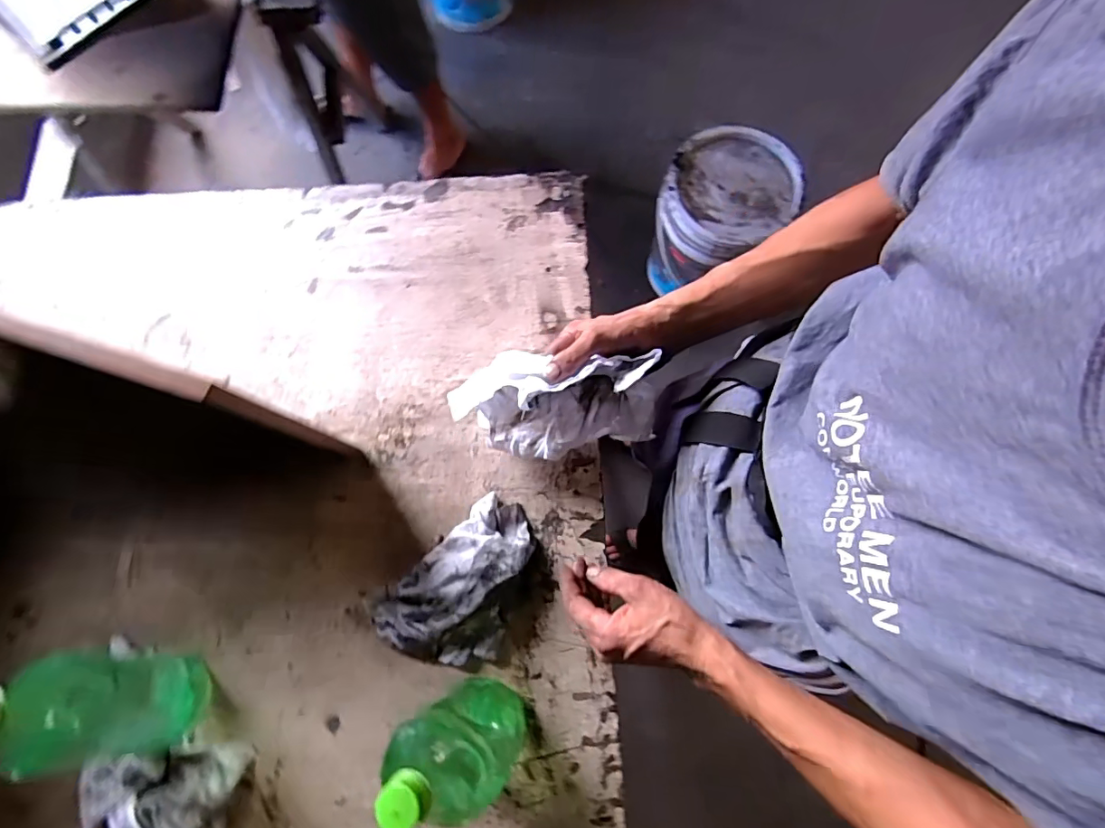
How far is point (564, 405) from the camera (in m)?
0.46
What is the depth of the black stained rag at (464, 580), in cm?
52.2
